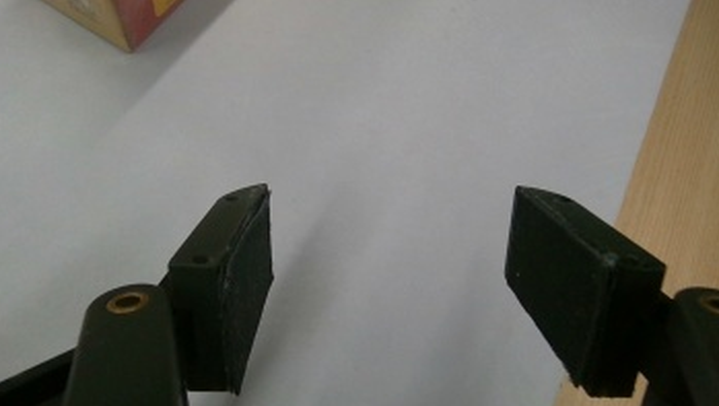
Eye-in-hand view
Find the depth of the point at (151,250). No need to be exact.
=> Approximately 14 cm
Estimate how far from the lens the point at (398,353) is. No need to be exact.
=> Approximately 15 cm
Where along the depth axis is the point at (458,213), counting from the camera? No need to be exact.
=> Approximately 17 cm
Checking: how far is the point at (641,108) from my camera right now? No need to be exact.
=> Approximately 20 cm
